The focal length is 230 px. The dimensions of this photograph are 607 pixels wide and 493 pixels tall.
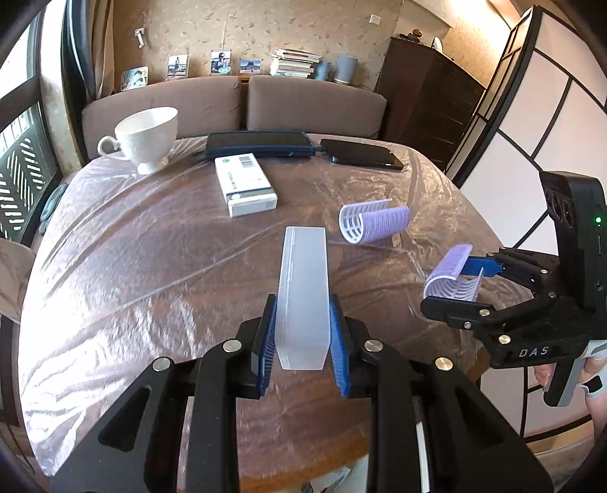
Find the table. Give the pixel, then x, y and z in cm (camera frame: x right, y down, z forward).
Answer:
(152, 265), at (-13.5, 1.6, 18.3)

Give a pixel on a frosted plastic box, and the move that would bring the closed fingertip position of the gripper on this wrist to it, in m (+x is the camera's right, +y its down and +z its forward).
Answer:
(304, 292), offset (0.002, -0.012, -0.011)

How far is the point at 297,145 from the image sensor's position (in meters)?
0.32

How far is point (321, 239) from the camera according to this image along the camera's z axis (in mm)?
144

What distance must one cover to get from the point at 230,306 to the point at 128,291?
96 mm

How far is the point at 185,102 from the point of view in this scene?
0.95m

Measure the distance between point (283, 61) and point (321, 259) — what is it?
60.39 inches

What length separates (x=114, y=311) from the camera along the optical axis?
147 mm

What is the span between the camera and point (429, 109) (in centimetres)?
132.7

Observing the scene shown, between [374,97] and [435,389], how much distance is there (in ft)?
5.75

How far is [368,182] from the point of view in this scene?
0.33m

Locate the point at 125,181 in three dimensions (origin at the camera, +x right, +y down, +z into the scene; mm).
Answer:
(-239, -91, 243)

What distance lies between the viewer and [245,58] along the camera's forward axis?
110.0cm

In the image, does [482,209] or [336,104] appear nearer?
[482,209]

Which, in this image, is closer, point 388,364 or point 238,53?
point 388,364

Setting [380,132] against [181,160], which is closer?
[181,160]

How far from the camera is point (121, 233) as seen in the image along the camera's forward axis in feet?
0.64

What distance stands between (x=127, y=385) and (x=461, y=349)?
0.997ft

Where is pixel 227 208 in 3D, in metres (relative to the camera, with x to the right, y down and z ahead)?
(-0.080, -0.043, 0.243)
